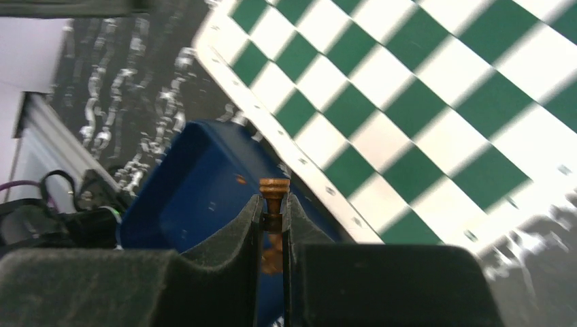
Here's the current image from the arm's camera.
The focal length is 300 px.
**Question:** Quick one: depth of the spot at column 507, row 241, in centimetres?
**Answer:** 21.2 centimetres

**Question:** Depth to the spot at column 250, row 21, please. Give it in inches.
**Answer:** 11.6 inches

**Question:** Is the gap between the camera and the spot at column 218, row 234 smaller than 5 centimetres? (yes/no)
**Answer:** no

